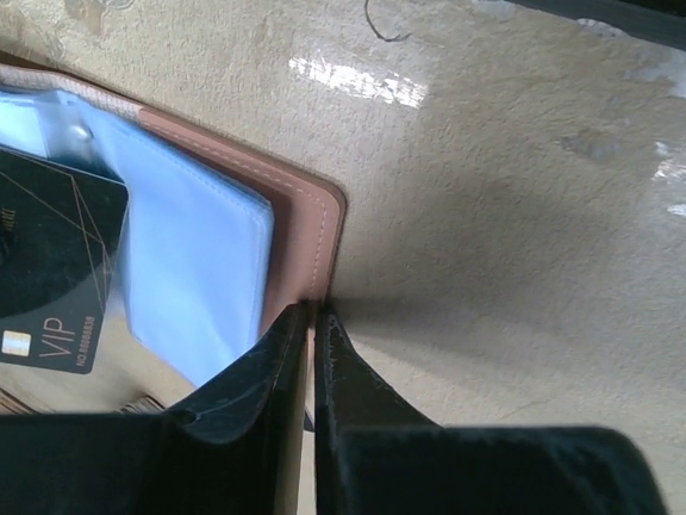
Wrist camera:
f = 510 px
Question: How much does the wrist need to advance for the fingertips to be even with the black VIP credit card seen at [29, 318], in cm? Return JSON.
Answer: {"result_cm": 1.3}

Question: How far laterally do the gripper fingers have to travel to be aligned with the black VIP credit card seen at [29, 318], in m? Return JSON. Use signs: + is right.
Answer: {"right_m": -0.098}

